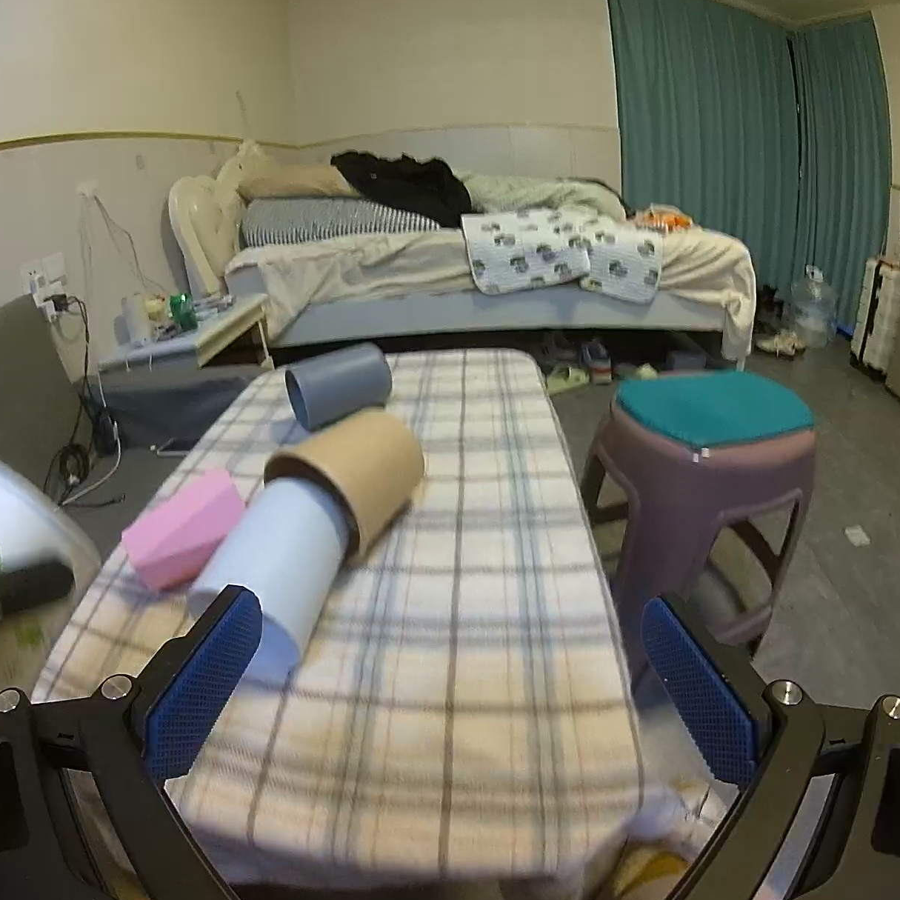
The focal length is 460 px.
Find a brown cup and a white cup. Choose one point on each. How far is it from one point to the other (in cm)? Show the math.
Brown cup: at (355, 473), depth: about 27.5 cm
White cup: at (281, 562), depth: about 22.2 cm
Gap in the image plane: about 5.4 cm
Depth gap = 27.5 - 22.2 = 5.3 cm
Total distance = sqrt(gap in the image plane^2 + depth gap^2) = sqrt(5.4^2 + 5.3^2) = 7.6 cm
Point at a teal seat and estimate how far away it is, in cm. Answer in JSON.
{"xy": [716, 409], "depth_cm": 53.7}
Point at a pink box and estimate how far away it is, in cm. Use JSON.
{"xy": [184, 529], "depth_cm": 26.9}
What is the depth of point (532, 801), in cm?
16.3
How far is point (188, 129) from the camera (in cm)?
123.9
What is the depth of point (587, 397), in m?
1.594
